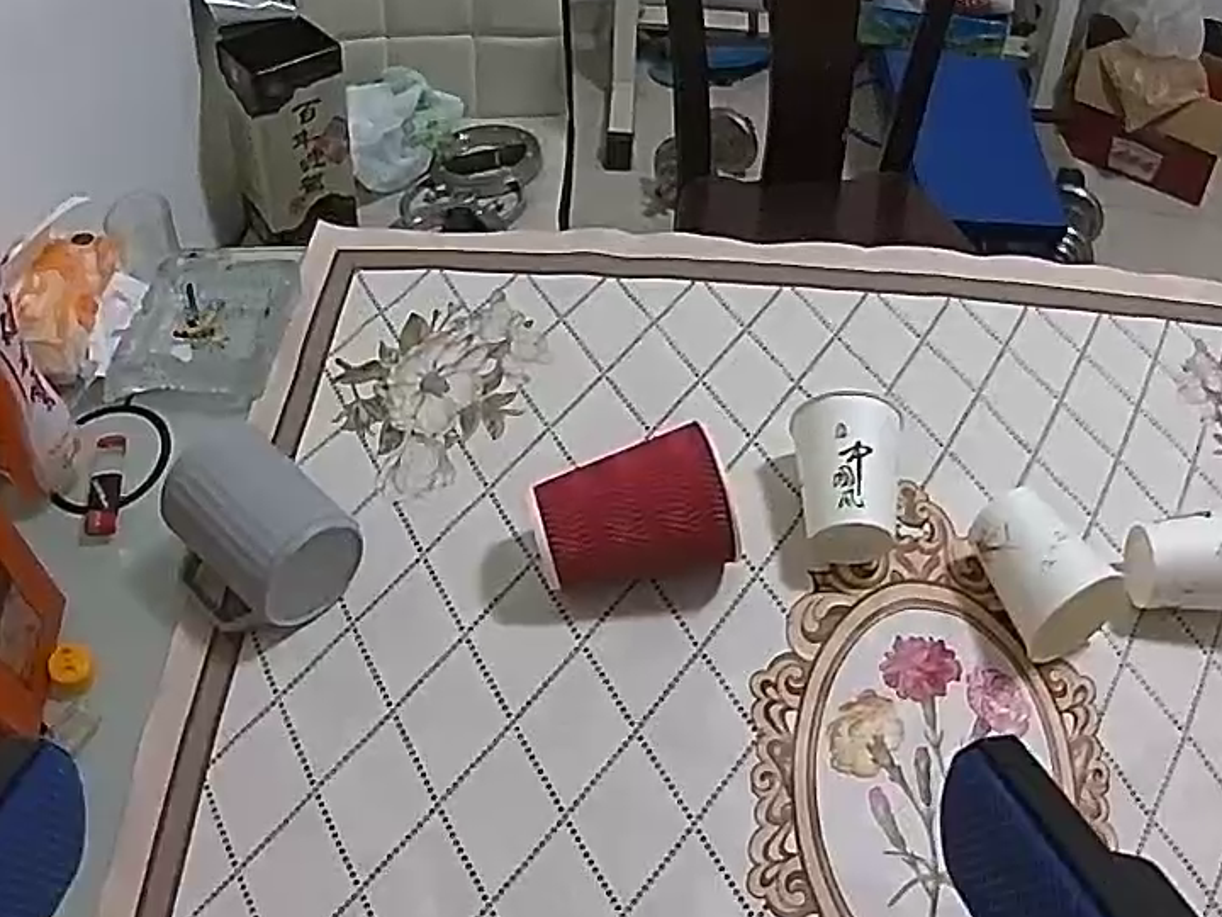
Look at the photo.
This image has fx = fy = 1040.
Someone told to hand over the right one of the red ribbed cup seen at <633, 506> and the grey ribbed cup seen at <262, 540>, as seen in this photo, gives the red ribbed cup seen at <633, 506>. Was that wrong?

no

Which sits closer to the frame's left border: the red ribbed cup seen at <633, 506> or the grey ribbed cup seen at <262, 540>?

the grey ribbed cup

